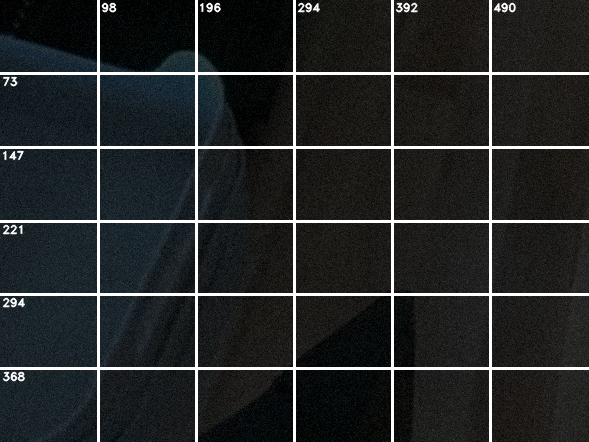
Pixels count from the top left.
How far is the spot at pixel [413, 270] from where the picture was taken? Approx. 39.8 cm
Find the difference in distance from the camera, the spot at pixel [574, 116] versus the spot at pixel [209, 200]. Approx. 15.9 cm
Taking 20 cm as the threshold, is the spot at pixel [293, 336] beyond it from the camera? Yep
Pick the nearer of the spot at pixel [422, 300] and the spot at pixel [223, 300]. The spot at pixel [223, 300]
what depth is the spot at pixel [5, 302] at Approx. 37.0 cm
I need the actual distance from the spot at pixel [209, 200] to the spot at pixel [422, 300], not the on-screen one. Approx. 16.7 cm
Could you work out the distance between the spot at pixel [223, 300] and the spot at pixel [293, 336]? Approx. 8.2 cm
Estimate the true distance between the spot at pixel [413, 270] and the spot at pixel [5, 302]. Approx. 19.5 cm
